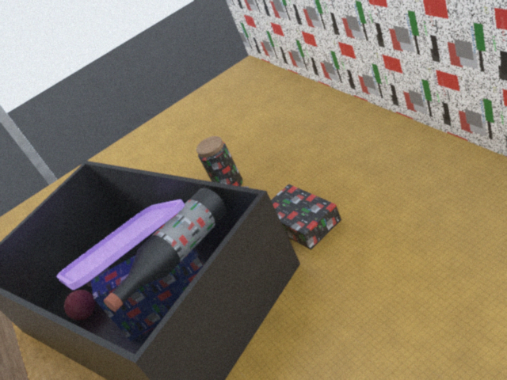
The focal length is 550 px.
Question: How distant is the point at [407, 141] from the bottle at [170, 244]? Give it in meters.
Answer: 0.67m

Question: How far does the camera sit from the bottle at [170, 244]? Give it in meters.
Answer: 1.05m

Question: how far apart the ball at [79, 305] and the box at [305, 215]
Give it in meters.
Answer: 0.56m

